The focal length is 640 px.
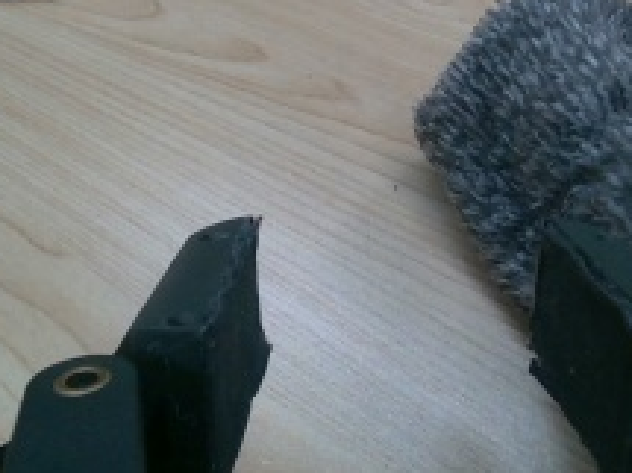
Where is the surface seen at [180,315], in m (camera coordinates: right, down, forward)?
(-0.016, 0.009, 0.075)

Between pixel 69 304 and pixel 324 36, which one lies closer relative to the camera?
pixel 69 304

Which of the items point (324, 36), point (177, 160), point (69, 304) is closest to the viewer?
point (69, 304)

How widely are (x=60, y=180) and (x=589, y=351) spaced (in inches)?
6.77

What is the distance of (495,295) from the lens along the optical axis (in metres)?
0.166

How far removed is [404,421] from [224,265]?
8.3 cm

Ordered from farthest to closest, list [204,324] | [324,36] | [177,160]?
1. [324,36]
2. [177,160]
3. [204,324]

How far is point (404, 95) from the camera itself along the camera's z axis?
20.6 centimetres

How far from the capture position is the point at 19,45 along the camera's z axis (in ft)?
0.793

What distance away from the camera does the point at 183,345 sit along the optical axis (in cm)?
7.1

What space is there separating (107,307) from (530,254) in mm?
114

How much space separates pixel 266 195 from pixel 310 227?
18mm

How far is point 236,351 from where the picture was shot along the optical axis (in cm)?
8.5

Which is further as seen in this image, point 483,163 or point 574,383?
point 483,163

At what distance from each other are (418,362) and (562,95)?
0.238 feet

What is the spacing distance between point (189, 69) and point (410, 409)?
0.139m

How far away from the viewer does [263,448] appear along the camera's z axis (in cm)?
15.3

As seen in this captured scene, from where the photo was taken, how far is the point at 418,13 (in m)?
0.225

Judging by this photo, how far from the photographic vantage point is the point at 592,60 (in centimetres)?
14.1

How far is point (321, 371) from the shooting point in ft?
0.529

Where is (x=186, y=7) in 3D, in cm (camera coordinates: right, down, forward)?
(-4.8, -8.7, 24.2)

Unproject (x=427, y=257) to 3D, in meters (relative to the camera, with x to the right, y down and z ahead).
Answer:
(0.031, 0.006, 0.174)

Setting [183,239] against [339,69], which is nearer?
[183,239]
